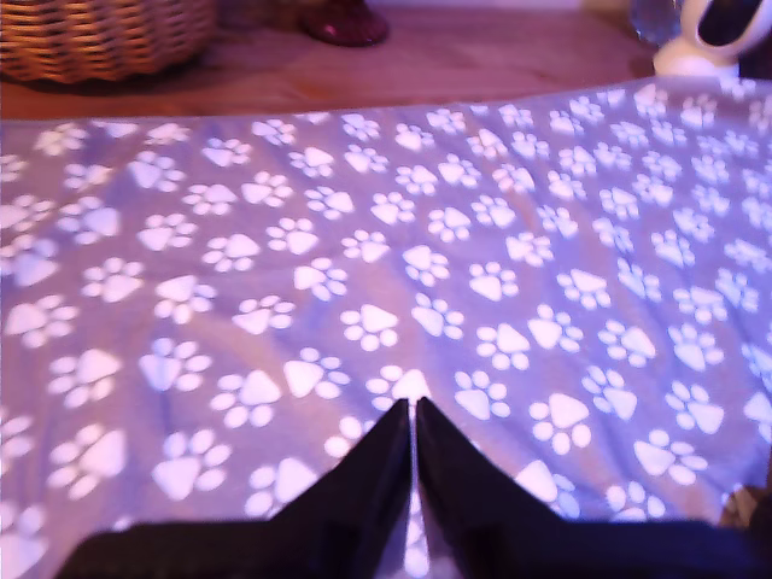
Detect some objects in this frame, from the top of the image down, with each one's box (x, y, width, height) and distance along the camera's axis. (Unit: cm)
brown wicker basket: [0, 0, 216, 83]; 37.5 cm
white and black device: [654, 0, 118, 77]; 50.8 cm
dark red glossy object: [300, 0, 90, 47]; 52.8 cm
paw print blanket: [0, 80, 772, 499]; 29.8 cm

